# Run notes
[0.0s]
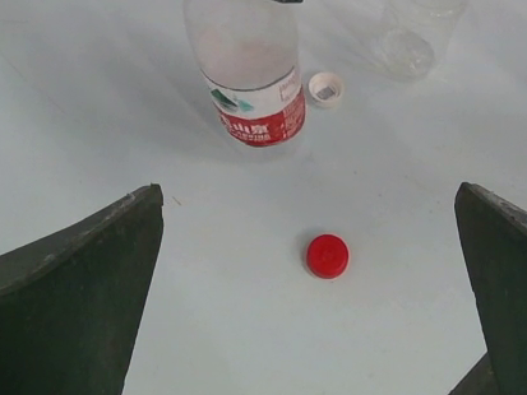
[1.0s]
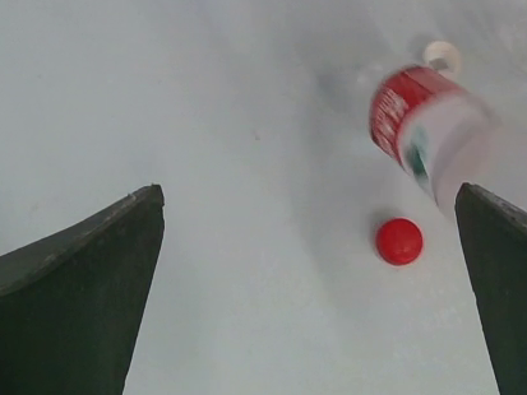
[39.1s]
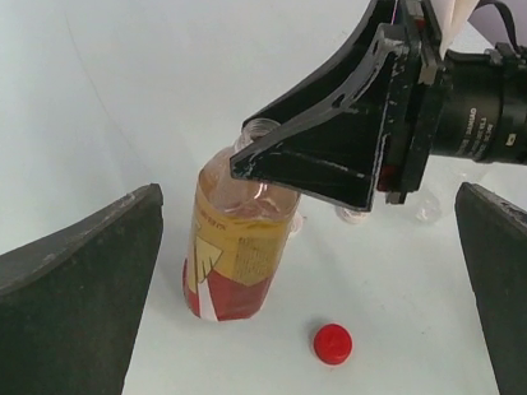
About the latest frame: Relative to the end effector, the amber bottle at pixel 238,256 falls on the left.
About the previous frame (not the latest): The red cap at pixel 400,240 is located 21.0cm from the end effector's fingertips.
